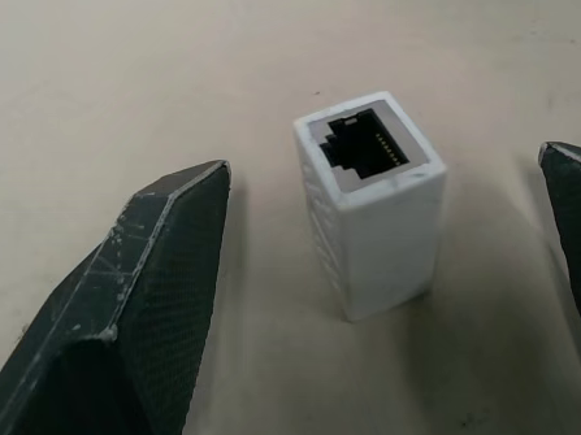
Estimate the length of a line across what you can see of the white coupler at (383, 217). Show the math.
Actual size ~ 3.8 cm
Edge pixels: (351, 100), (406, 300)
Apparent size = sqrt((406 - 351)**2 + (300 - 100)**2) = 207 px
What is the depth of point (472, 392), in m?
0.083
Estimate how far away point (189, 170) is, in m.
0.096
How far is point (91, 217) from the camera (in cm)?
11.1
